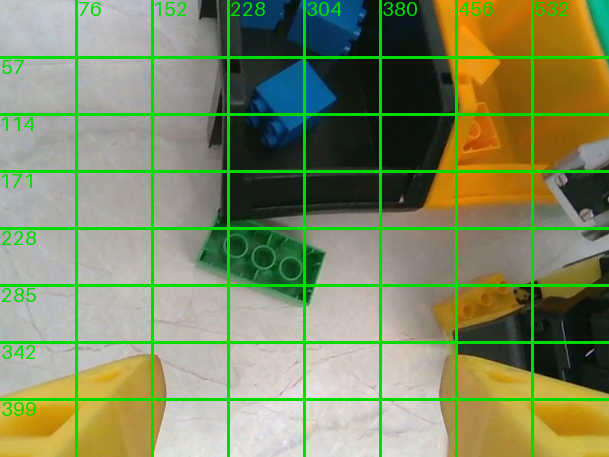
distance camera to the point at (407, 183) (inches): 9.4
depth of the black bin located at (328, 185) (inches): 8.9
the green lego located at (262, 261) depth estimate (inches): 9.1
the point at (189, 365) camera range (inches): 8.8
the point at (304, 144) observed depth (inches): 10.7
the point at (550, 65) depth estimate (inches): 11.5
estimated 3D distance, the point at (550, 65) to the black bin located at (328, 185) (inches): 7.6
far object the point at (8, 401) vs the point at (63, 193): point at (63, 193)
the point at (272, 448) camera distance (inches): 8.9
